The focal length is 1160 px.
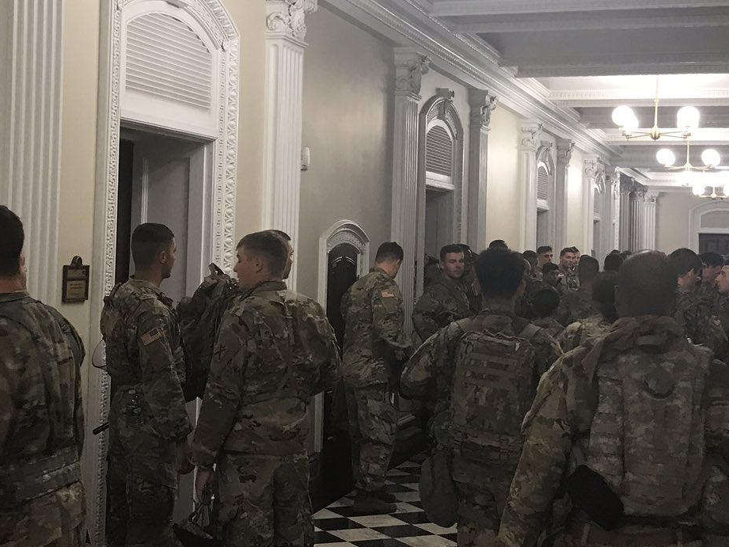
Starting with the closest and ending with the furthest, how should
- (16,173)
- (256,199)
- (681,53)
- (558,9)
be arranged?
(16,173), (256,199), (558,9), (681,53)

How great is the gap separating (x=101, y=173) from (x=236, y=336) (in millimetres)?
1545

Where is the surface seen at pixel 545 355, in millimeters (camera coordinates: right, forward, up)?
(798, 5197, -357)

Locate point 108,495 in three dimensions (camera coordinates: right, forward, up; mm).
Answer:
(-1291, 5845, -1111)

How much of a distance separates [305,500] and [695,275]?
5770 mm

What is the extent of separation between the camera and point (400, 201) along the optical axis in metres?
10.6

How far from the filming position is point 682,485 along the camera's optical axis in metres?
3.33

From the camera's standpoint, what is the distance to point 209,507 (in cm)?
495

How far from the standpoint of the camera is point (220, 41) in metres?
7.01

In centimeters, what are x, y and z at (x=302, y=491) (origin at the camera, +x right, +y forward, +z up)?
(-25, 472, -88)

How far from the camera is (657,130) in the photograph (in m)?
14.9

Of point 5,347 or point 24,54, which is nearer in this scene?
point 5,347

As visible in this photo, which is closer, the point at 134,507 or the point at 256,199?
the point at 134,507

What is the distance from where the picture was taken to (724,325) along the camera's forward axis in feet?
30.4

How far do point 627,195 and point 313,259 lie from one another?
22418mm

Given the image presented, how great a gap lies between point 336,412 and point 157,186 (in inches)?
103

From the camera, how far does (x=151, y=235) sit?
5.02m

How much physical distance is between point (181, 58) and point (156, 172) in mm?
865

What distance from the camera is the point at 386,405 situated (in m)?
8.15

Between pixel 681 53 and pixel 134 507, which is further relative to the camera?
pixel 681 53

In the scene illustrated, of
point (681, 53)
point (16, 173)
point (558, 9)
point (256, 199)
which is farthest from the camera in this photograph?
point (681, 53)

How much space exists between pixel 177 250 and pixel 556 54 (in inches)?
308

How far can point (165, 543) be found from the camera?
17.0 feet
